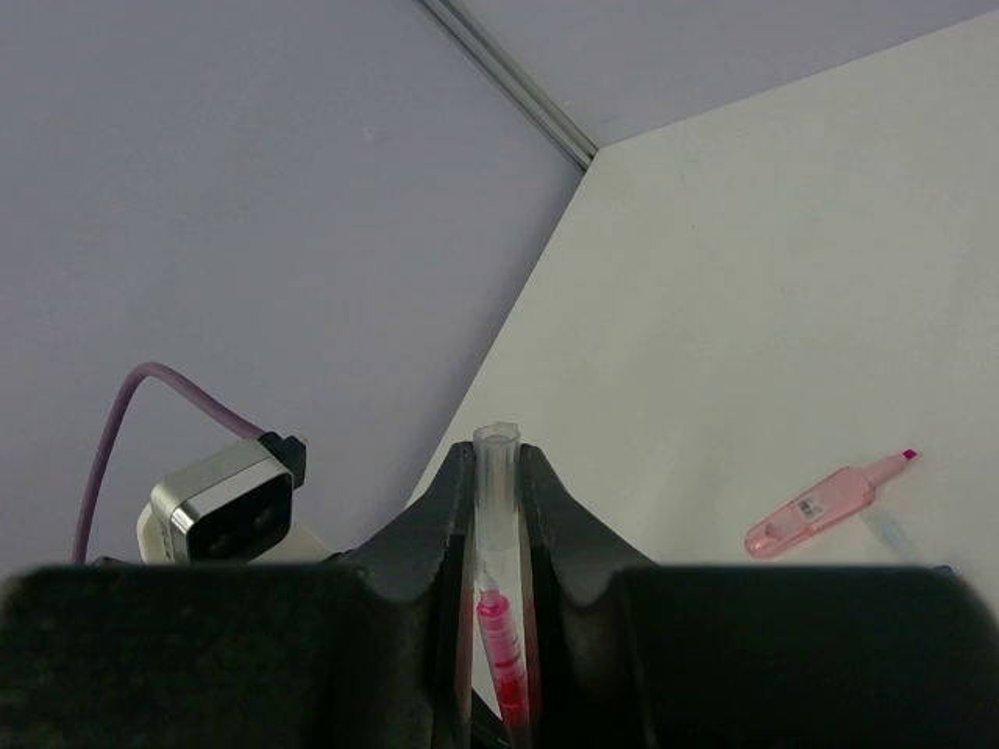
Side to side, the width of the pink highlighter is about 2.6 cm.
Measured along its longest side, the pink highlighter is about 11.6 cm.
